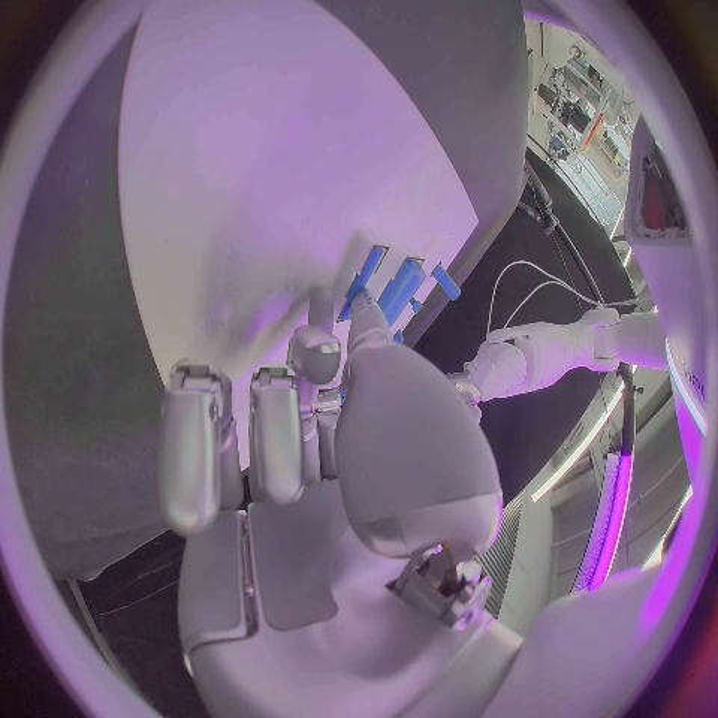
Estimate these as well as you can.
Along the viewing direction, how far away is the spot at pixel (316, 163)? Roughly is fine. 7 cm
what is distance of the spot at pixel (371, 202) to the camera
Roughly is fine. 10 cm
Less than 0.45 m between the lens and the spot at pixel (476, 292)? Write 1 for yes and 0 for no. 0
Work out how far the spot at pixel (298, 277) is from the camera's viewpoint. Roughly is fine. 10 cm
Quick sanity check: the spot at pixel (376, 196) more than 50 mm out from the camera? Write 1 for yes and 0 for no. 1
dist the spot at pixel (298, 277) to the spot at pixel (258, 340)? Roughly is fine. 4 cm
